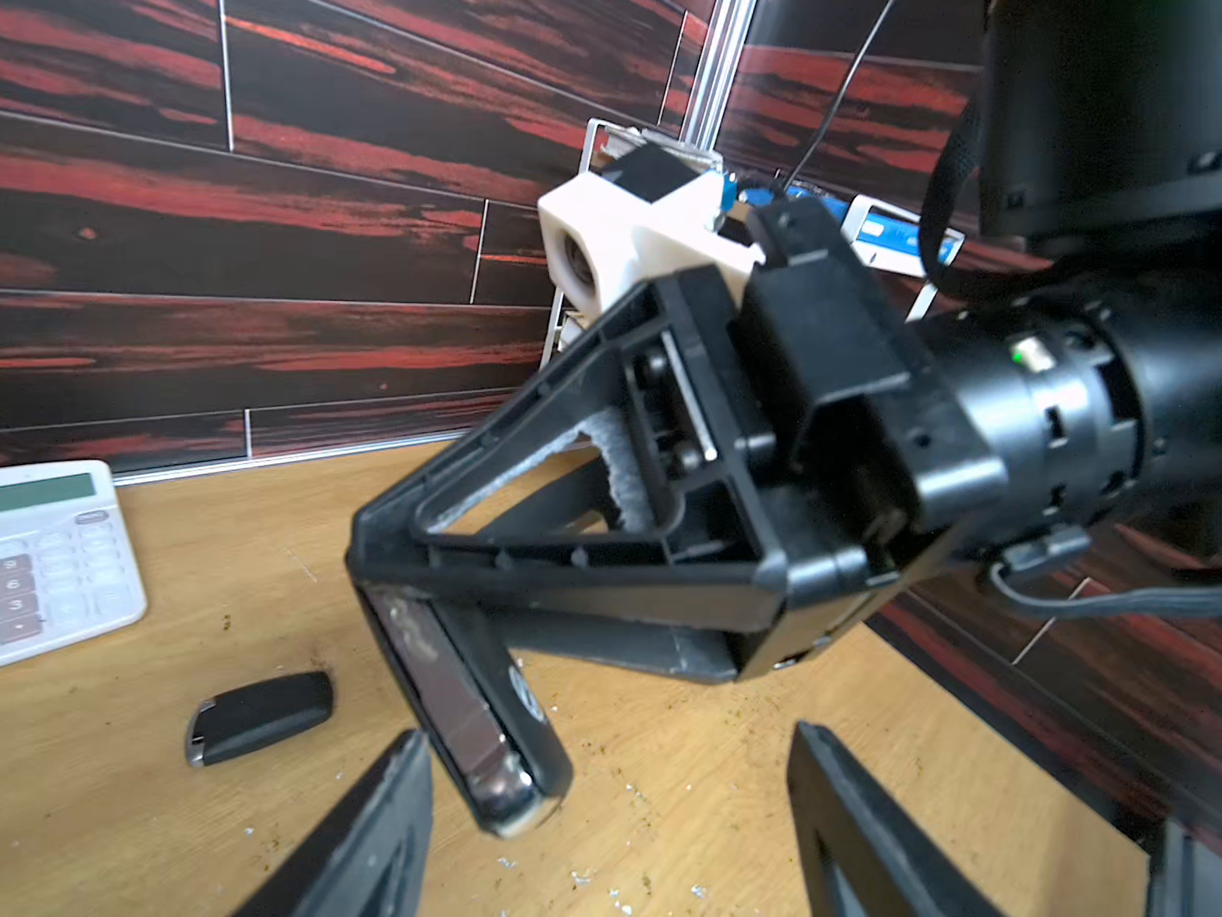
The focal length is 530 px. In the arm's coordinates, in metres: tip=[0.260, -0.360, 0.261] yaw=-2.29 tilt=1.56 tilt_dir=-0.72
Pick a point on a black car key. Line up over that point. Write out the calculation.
Black car key: at (484, 709)
Going straight down, the gripper lands: below the picture
Gap right in the picture ~ -0.022 m
Gap up in the picture ~ 0.003 m
Picture right, in the arm's axes = (cos(yaw), sin(yaw)) = (cos(-2.29), sin(-2.29)) = (-0.659, -0.752)
Picture up, in the arm's axes = (-sin(yaw), cos(yaw)) = (0.752, -0.659)
Move = gap right * picture right + gap up * picture up = -0.022 * (-0.659, -0.752) + 0.003 * (0.752, -0.659) = (0.017, 0.015) m
Goal = tip + move = (0.260, -0.360) + (0.017, 0.015) = (0.277, -0.345) m
Length of the move = sqrt(0.017**2 + 0.015**2) = 0.023 m
Already lined up (within 0.02 m)? 0.023 >= 0.02, so no
